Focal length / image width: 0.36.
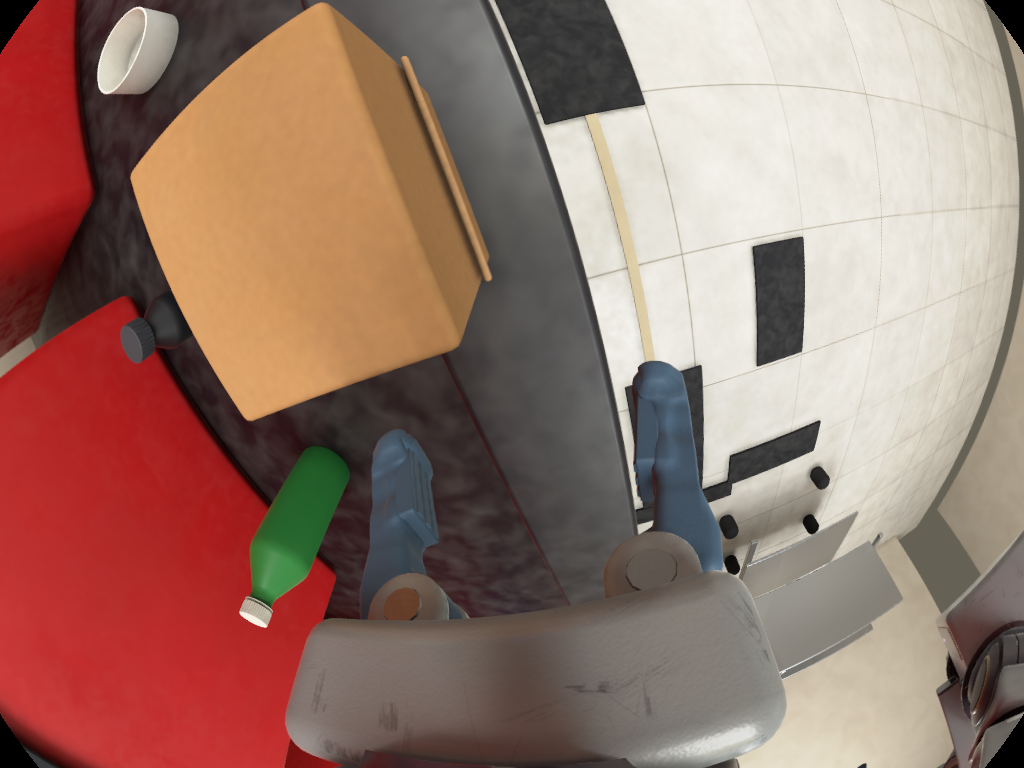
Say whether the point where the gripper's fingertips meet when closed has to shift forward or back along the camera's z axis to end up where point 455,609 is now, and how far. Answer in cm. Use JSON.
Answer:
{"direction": "back", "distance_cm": 5.3}

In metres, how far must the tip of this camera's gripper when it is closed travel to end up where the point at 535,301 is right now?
0.183

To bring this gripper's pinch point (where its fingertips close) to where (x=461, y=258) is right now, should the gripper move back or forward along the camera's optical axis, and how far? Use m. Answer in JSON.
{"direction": "forward", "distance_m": 0.029}

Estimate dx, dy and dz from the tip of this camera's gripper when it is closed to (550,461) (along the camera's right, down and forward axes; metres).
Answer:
(0.036, 0.067, 0.251)

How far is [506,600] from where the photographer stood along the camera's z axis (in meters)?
0.636

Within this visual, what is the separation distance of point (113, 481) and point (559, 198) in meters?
0.560

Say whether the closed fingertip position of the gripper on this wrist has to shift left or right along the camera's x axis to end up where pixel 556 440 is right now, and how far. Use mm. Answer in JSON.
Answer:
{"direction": "right", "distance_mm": 40}

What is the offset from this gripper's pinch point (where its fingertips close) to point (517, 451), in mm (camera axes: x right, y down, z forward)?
(1, 55, 244)

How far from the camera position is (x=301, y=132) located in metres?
0.079

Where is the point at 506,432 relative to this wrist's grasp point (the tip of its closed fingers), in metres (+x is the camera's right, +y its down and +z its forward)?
(-0.009, 0.034, 0.232)

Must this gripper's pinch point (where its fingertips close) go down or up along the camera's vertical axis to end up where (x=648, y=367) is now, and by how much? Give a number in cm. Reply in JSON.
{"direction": "up", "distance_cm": 1.8}

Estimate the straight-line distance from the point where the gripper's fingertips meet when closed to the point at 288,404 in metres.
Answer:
0.094

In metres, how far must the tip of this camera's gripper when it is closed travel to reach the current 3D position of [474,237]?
0.099

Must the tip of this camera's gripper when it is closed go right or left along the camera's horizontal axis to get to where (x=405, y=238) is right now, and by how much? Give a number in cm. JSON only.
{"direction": "left", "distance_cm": 3.5}

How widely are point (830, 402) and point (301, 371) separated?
231.0 centimetres

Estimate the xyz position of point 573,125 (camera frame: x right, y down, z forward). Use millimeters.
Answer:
(197, -827, 962)

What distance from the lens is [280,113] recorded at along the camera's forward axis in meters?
0.074

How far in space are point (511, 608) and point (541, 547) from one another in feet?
1.044

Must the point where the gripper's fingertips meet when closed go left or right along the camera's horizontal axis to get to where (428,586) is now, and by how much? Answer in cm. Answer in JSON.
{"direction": "left", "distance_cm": 2.2}

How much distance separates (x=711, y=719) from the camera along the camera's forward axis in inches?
0.91
